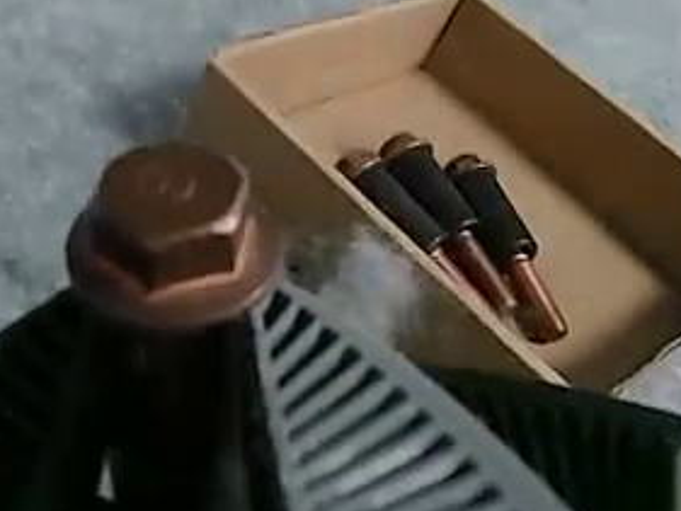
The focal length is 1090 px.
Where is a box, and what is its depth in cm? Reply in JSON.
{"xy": [328, 32], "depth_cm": 38.9}
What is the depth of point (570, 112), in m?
0.430
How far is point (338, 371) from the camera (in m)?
0.106
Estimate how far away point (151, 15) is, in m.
0.418
